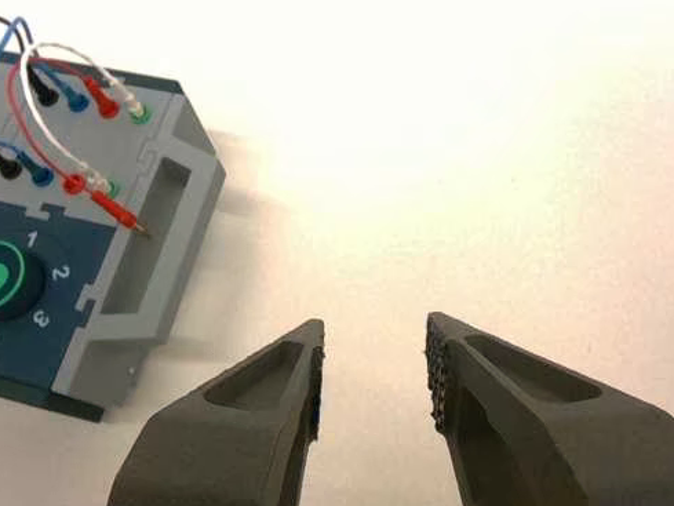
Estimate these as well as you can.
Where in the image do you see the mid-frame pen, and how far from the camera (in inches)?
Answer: I don't see any mid-frame pen in this image.
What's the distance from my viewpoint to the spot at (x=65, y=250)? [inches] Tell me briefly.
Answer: It's roughly 13.9 inches from the lens.
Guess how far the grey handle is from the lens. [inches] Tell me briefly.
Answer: That's 14.5 inches.
